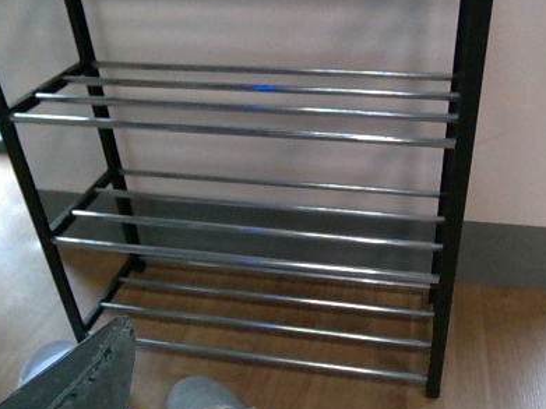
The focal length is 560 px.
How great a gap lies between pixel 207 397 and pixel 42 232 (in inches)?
11.48

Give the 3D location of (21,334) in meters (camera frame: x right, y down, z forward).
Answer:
(-0.377, 0.196, 0.866)

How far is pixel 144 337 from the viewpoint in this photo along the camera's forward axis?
831mm

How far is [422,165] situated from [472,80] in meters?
0.313

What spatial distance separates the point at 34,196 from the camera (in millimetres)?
683

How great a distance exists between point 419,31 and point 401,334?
427mm

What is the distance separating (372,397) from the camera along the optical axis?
0.724 meters

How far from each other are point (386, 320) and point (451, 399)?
0.517 feet

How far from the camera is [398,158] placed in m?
0.775

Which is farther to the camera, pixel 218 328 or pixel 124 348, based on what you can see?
pixel 218 328

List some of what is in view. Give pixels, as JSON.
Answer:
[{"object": "rack", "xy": [252, 134]}]

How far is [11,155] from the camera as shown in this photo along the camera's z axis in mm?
633

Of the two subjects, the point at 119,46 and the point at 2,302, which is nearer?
the point at 119,46

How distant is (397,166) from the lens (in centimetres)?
78.7

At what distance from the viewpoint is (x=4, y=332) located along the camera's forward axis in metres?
0.871

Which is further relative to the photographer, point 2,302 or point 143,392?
point 2,302

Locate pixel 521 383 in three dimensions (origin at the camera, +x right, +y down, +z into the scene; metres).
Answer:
(0.334, 0.241, 0.718)

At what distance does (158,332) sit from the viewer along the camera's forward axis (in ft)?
2.738
